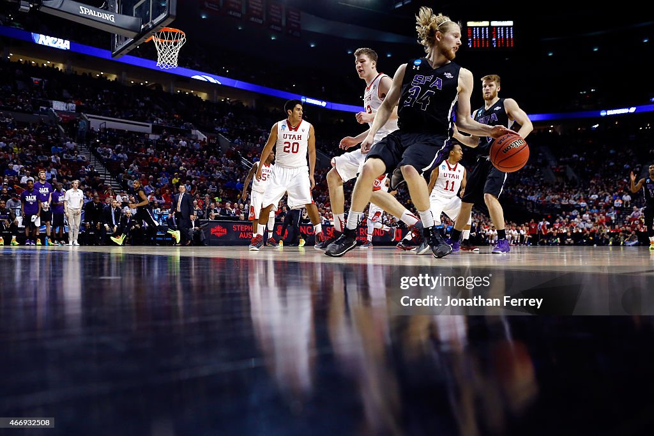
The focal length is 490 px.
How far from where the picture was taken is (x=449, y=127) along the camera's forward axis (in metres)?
4.05

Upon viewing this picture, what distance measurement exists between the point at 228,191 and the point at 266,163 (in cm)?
1084

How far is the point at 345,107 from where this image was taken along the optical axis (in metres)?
33.0

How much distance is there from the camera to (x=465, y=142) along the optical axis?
4.54m

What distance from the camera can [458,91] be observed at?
394 centimetres

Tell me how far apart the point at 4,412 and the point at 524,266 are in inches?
98.0

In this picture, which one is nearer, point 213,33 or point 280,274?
point 280,274

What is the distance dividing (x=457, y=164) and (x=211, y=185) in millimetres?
12982

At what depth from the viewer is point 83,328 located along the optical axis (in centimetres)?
86

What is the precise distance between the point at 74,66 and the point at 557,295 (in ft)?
97.3

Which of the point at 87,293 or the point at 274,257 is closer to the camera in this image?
the point at 87,293

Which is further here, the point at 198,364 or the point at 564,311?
the point at 564,311

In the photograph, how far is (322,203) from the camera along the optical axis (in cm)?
1966

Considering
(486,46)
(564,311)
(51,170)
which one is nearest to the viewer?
(564,311)

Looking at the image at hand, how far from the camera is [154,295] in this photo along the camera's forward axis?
52.9 inches

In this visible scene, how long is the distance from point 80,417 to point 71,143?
20292mm

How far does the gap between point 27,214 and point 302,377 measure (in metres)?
12.1

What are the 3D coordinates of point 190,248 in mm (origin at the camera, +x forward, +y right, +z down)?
(8164, -2274, 498)

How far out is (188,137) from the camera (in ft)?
77.6

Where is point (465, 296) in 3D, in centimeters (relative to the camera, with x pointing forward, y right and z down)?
(132, 37, 21)

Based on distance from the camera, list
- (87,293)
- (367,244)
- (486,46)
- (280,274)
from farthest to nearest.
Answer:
(486,46)
(367,244)
(280,274)
(87,293)

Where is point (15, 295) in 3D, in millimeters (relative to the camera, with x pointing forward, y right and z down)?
(1354, -857, 213)

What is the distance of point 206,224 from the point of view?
498 inches
